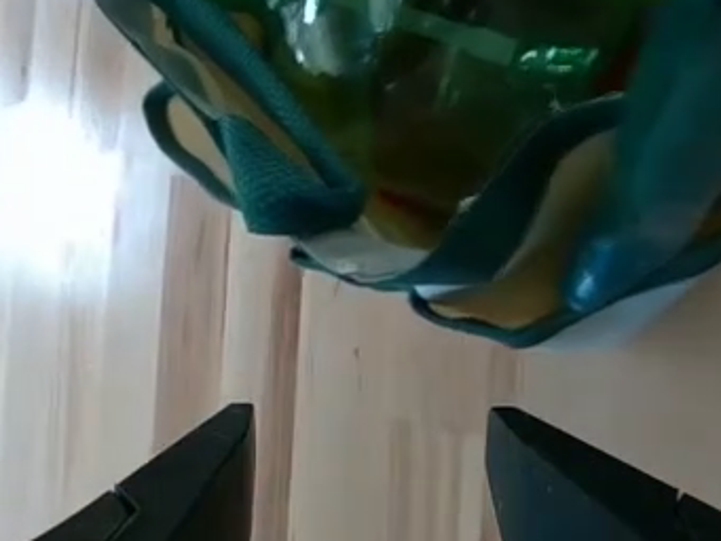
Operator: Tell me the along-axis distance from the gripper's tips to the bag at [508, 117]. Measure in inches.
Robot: 2.7 in.
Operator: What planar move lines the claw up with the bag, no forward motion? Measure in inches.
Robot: 1.5 in to the right and 1.8 in up.
